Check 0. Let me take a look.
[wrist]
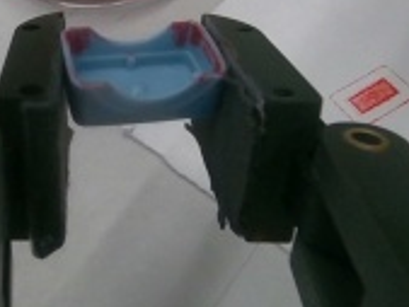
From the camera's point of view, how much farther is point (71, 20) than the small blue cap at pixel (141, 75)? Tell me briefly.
That's about 9.4 centimeters.

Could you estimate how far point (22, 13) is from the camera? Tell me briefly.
It's roughly 17.3 centimeters from the lens.

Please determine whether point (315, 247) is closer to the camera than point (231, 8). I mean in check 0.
yes

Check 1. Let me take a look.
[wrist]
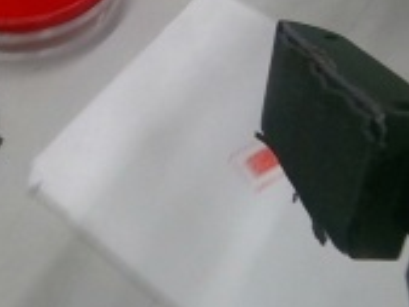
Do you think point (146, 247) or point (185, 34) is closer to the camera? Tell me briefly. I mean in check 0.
Looks like point (185, 34).

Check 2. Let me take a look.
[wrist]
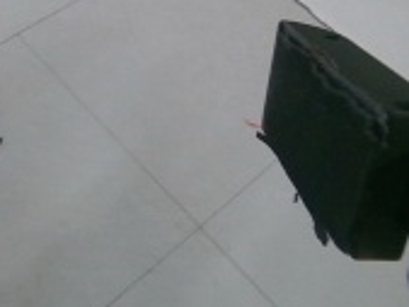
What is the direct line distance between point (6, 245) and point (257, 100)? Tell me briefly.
Straight line: 9.4 centimeters.

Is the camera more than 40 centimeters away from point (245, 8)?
no

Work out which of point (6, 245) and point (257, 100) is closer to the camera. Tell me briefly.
Closer: point (6, 245)

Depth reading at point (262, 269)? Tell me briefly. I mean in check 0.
Estimated at 13.9 centimeters.

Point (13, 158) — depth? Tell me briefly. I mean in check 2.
About 15.4 centimeters.

